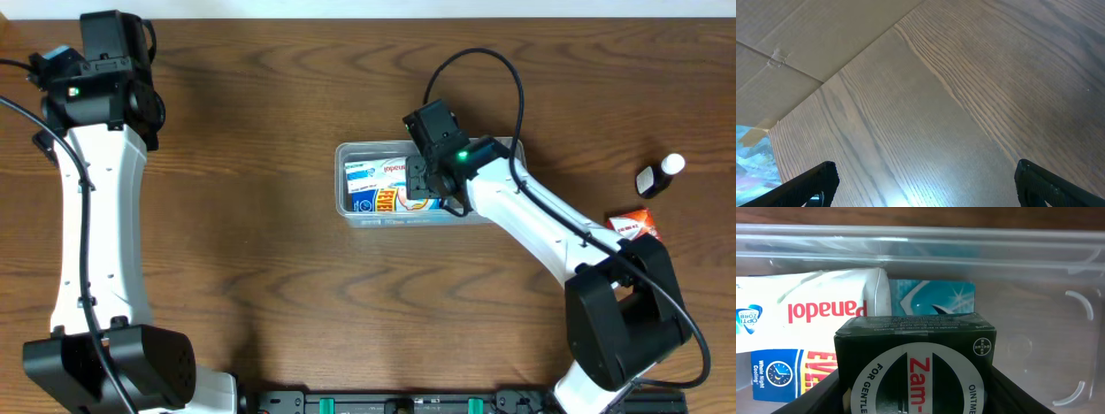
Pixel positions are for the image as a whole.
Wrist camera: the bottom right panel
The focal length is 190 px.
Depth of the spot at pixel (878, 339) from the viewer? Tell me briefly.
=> Around 0.069 meters.
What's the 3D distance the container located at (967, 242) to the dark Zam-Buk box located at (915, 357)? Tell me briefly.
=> Around 0.119 meters.
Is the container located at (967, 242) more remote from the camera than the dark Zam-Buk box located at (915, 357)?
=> yes
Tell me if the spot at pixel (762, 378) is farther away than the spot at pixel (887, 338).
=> yes
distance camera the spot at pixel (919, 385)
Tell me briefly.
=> Looks like 0.075 meters.
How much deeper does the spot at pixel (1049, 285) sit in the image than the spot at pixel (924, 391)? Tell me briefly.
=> Just about 0.078 meters.
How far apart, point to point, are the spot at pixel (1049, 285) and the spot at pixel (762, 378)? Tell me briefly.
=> Roughly 0.246 meters in a straight line.
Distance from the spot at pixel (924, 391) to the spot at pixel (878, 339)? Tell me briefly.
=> Somewhere around 0.029 meters.
